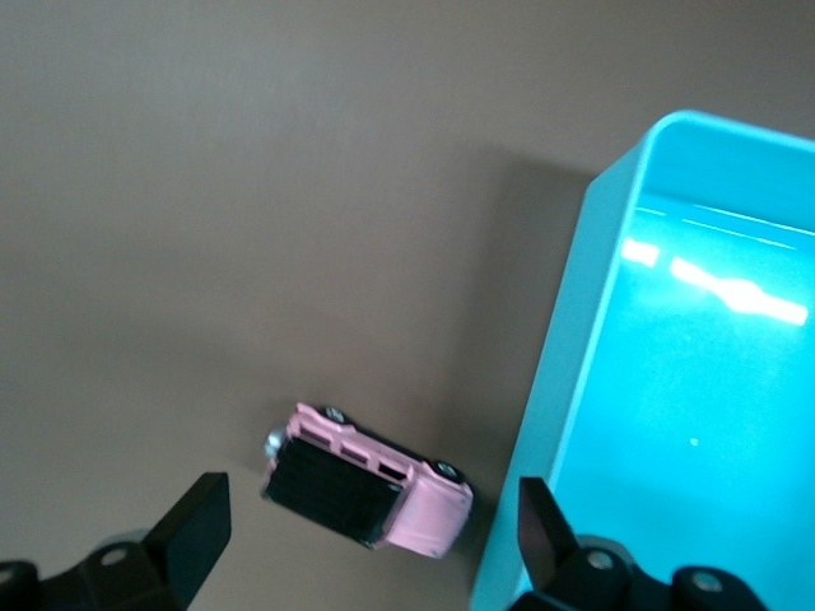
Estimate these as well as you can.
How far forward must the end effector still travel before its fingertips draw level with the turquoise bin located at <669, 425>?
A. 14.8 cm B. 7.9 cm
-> A
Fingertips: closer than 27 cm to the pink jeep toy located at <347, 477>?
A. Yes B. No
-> A
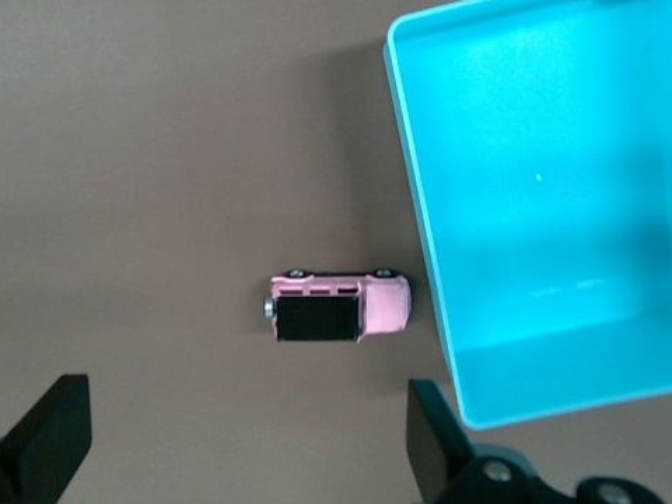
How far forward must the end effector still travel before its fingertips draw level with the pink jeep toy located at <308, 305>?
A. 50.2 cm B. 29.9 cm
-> B
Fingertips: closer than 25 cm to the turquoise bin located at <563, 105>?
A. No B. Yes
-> A
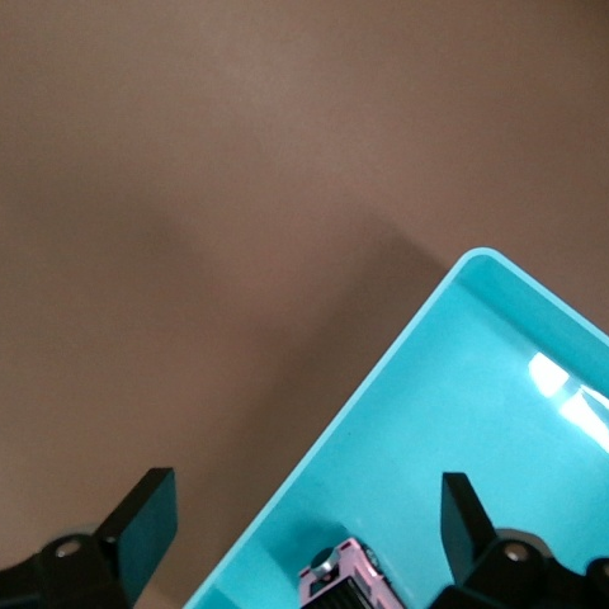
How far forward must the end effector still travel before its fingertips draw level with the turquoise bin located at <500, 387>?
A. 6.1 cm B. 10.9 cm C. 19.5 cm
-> C
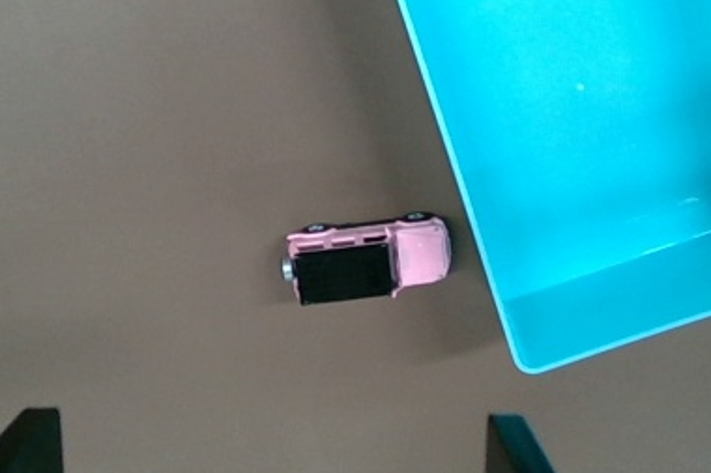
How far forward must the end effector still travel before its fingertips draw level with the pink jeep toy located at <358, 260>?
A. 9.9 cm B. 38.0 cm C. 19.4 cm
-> B
